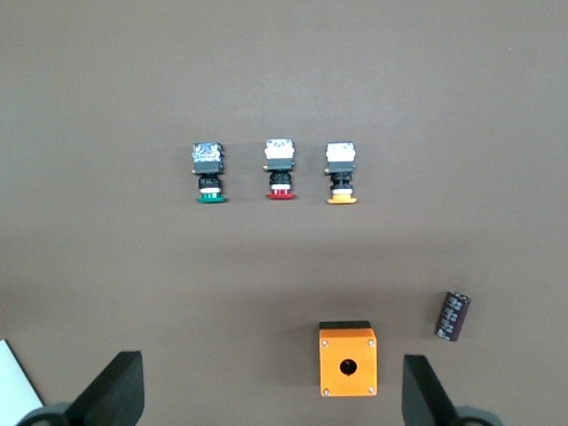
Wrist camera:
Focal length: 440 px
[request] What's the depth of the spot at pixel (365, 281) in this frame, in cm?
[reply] 61.2 cm.
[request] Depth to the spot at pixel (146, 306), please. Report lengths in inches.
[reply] 25.1 in.
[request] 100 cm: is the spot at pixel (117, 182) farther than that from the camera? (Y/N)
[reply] N.
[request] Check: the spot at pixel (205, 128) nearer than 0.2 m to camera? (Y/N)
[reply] N.
